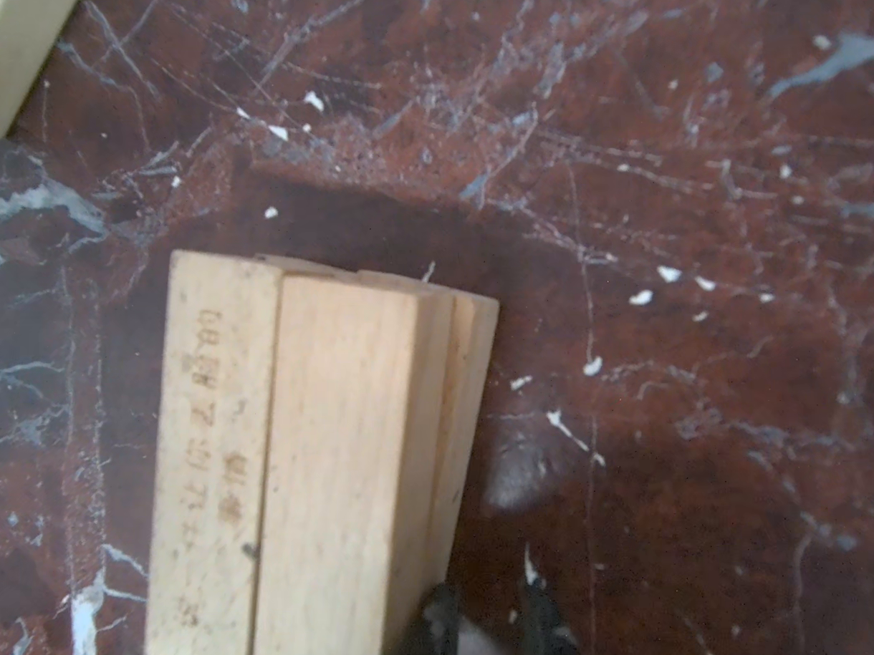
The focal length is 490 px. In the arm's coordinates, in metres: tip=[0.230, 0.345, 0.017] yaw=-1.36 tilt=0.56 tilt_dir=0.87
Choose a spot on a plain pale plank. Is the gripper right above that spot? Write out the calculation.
Plain pale plank: at (360, 337)
Spot straight below the gripper: (490, 587)
Offset right in the picture: about -0.011 m
Offset up in the picture: about 0.050 m
Picture right, in the arm's axes = (cos(yaw), sin(yaw)) = (cos(-1.36), sin(-1.36)) = (0.209, -0.978)
Picture up, in the arm's axes = (-sin(yaw), cos(yaw)) = (0.978, 0.209)
Move = offset right * picture right + offset up * picture up = -0.011 * (0.209, -0.978) + 0.050 * (0.978, 0.209) = (0.047, 0.021) m
Target = tip + move = (0.230, 0.345) + (0.047, 0.021) = (0.277, 0.366) m
Distance to move = sqrt(0.047^2 + 0.021^2) = 0.051 m
Lined up (within 0.02 m)? 0.051 >= 0.02, so no
